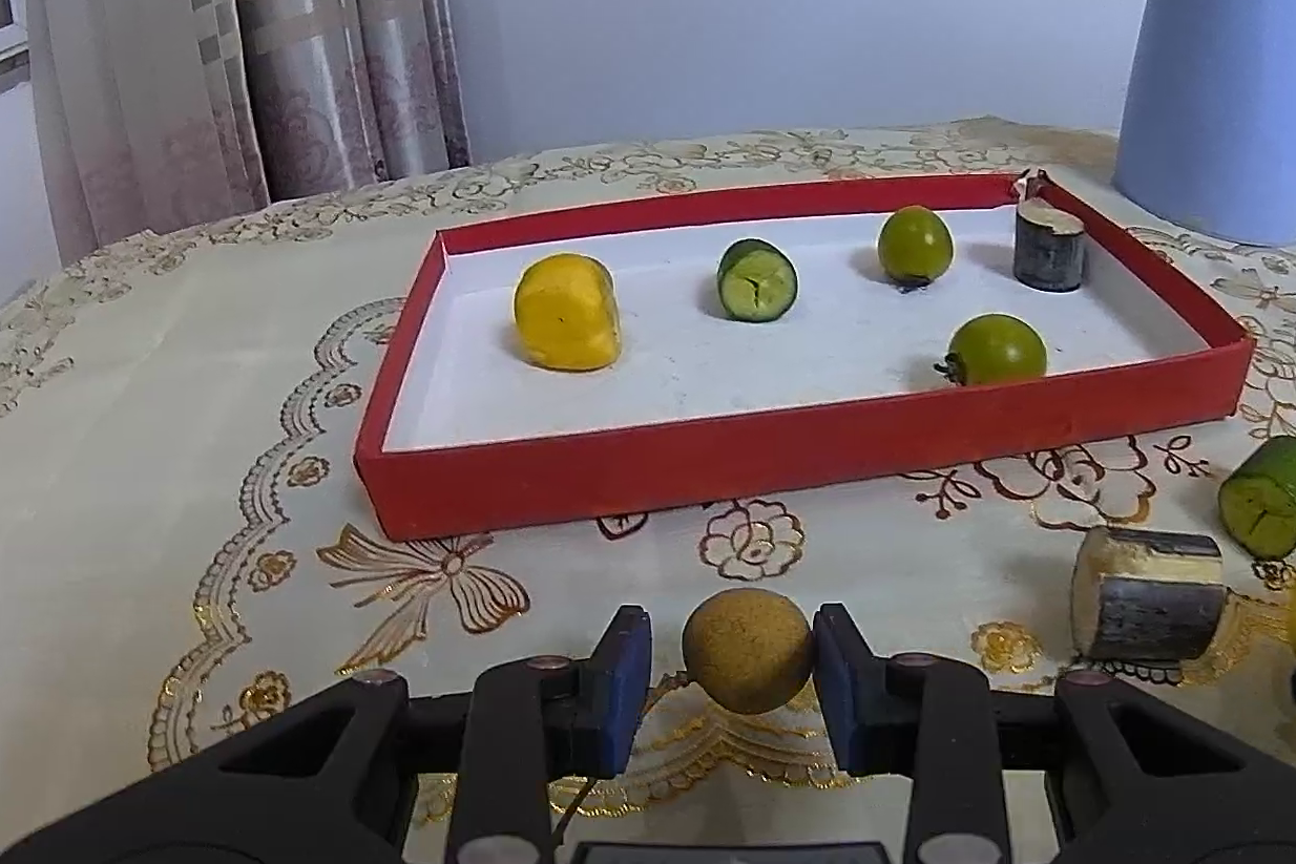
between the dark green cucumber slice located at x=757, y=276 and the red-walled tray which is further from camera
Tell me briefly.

The dark green cucumber slice, I'd say.

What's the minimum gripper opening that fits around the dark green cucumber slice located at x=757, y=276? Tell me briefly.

That'd be about 1.3 inches.

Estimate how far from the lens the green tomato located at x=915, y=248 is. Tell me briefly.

It's roughly 13.4 inches from the lens.

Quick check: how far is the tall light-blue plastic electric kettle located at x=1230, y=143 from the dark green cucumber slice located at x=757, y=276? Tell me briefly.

My estimate is 13.5 inches.

